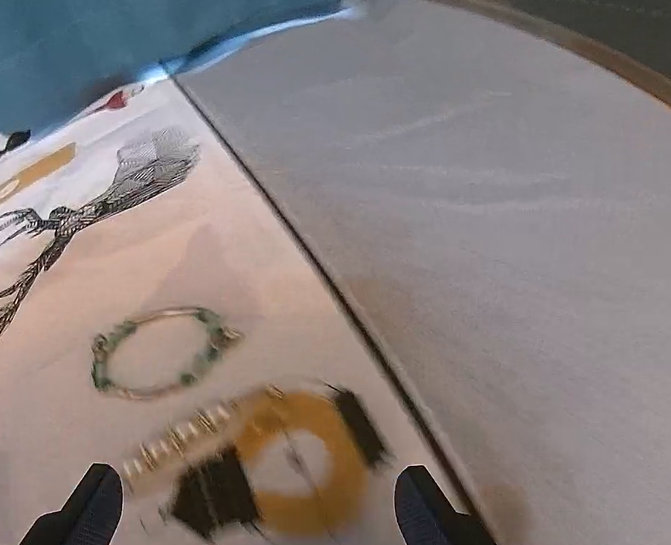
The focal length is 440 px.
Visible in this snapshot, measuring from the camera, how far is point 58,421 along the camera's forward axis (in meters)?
0.159

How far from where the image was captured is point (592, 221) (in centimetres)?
20.3

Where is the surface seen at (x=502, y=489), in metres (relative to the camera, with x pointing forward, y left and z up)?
(0.123, -0.057, -0.067)

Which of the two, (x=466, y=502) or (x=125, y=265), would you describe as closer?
(x=466, y=502)

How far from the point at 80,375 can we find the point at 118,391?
28 millimetres

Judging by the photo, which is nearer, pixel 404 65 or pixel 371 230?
pixel 371 230

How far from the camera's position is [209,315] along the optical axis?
7.49 inches

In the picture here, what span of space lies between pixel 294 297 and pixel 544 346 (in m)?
0.107

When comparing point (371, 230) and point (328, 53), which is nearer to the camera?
point (371, 230)

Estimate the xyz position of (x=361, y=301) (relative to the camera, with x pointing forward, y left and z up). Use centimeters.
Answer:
(18.5, -1.1, -1.2)

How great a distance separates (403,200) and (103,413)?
0.178 metres

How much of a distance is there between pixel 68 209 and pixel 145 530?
258 mm

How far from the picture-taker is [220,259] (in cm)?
21.6

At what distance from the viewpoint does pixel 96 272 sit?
0.227 metres

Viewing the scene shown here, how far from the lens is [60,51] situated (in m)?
0.385

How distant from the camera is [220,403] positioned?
0.159 meters

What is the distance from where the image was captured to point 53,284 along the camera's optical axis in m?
0.229
